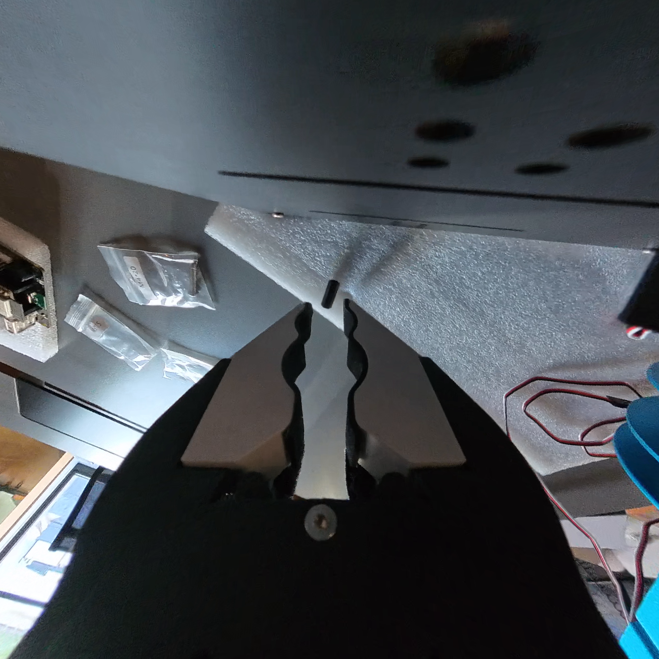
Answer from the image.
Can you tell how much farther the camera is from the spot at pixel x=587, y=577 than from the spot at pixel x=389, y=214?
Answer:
~103.2 cm
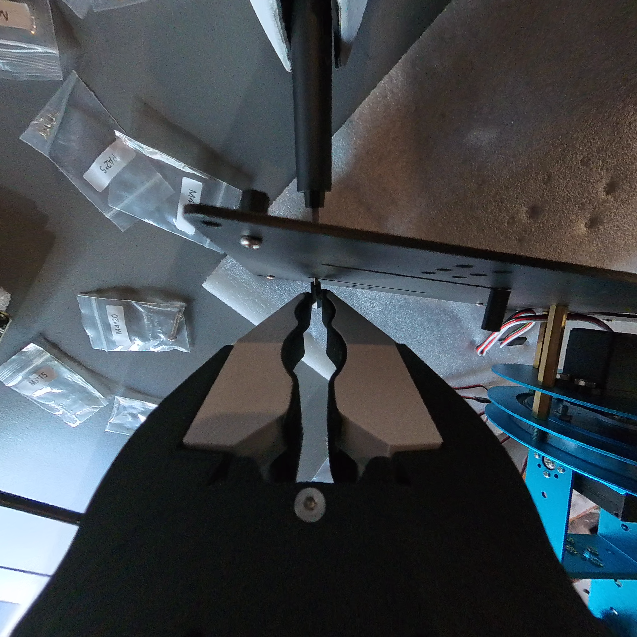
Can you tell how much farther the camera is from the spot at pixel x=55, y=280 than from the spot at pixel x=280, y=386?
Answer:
~8.2 cm
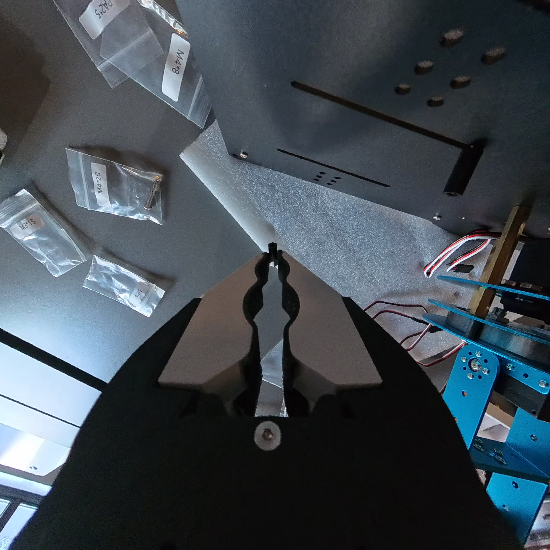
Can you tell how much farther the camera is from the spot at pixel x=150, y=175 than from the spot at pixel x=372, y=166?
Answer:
~5.1 cm
